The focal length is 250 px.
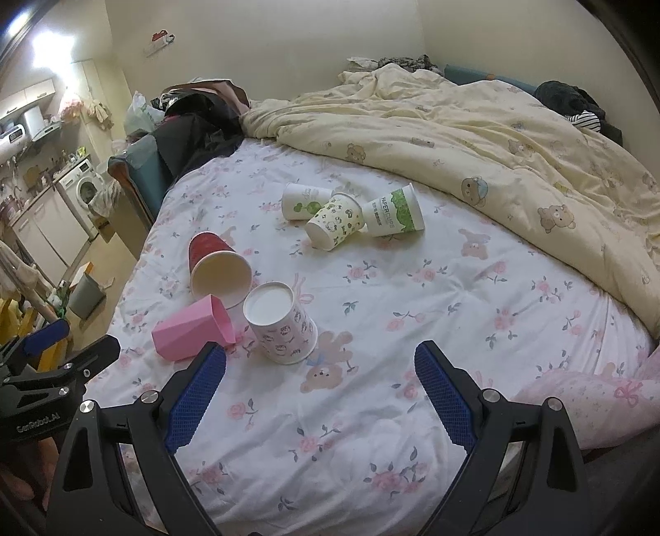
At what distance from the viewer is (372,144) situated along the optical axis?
19.31 inches

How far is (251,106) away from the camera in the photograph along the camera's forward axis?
1113 millimetres

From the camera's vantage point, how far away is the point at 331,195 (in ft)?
1.349

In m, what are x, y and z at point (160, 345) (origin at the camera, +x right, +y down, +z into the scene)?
(-0.192, 0.086, 0.254)

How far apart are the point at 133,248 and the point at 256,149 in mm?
698

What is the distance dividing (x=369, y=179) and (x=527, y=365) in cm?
43.0

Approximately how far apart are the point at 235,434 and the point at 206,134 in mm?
1173

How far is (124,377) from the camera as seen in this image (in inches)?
10.25

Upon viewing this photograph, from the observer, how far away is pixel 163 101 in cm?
95.7

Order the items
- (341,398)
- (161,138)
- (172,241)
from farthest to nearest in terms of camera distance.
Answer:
(161,138) > (172,241) > (341,398)

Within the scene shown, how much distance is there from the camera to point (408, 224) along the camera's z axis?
33.4 cm

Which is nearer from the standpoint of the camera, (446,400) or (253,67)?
(446,400)

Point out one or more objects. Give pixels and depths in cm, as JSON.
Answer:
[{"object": "red cup", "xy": [217, 274], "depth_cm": 30.8}, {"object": "cream quilt", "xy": [495, 132], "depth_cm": 43.4}, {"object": "pink faceted cup", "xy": [190, 330], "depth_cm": 25.6}, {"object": "patterned paper cup", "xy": [283, 324], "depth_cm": 22.8}]

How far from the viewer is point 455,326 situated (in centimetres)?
25.0

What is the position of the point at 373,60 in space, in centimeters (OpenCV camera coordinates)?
(34.1, -135.1, 116.0)

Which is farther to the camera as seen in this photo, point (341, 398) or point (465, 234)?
point (465, 234)

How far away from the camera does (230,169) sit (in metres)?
0.668

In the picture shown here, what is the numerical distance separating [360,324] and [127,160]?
2.193ft
